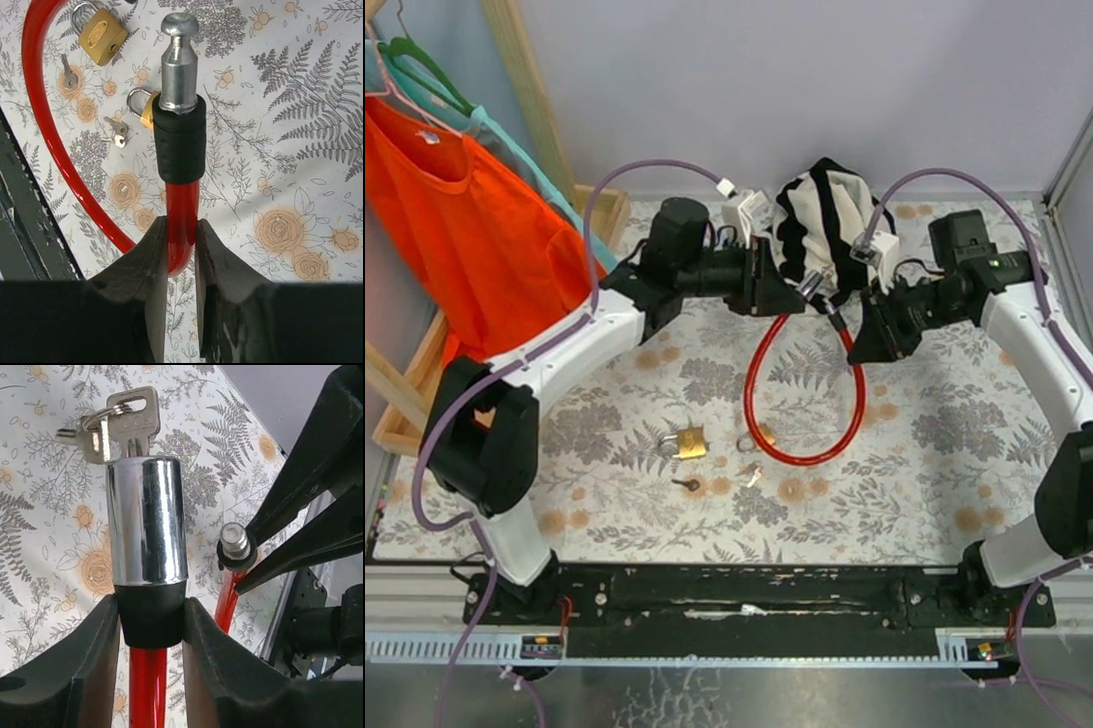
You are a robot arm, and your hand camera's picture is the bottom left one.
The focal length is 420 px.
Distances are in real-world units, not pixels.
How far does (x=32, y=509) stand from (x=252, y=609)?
0.301 meters

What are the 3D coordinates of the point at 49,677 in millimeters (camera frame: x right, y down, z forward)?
(-24, 24, 75)

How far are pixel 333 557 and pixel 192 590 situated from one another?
9.46 inches

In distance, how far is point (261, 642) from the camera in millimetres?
528

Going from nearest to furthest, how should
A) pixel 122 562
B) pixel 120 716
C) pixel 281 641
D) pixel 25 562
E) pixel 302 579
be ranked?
pixel 122 562, pixel 25 562, pixel 120 716, pixel 281 641, pixel 302 579

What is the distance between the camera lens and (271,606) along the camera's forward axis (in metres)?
0.559

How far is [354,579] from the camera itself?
731mm

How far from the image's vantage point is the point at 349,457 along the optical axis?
0.196m

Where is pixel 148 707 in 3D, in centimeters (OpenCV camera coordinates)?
(-1.1, 5.5, 14.0)

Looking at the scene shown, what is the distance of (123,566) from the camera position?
12.8 cm

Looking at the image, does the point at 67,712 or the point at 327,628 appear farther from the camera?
the point at 327,628

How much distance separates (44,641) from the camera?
33.7cm

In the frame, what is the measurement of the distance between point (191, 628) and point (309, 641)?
1.520ft

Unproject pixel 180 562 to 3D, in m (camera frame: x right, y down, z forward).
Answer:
(-0.001, 0.005, 0.131)

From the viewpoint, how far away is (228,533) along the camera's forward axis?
0.221 metres

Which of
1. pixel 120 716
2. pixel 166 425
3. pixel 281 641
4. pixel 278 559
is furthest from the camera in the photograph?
pixel 281 641

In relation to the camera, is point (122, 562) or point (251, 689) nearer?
point (251, 689)

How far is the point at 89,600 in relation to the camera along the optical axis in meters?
0.375

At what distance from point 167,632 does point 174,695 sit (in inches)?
12.04

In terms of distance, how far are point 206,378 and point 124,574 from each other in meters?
0.504

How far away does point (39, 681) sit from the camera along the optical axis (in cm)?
7.1

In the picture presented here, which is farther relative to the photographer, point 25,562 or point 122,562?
point 25,562

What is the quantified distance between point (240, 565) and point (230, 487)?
340 mm
